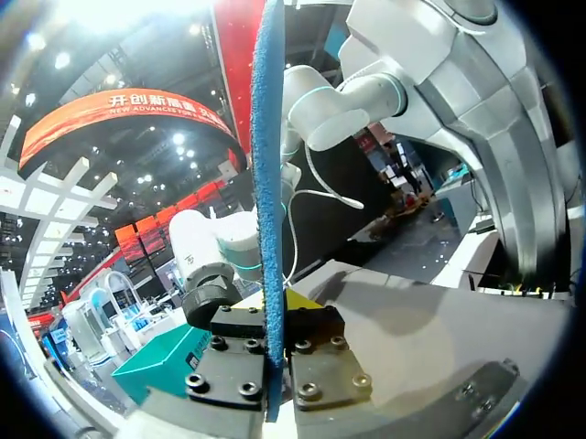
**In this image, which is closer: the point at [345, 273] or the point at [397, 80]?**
the point at [397, 80]

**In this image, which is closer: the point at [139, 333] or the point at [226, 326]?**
the point at [226, 326]

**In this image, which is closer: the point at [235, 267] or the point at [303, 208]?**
the point at [235, 267]

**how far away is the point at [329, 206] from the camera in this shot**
247.1 centimeters

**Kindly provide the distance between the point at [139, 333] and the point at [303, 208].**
509.1 centimeters

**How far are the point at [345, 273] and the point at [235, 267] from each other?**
46.7 centimeters

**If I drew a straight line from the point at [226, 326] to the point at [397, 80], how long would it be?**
54.6 centimeters

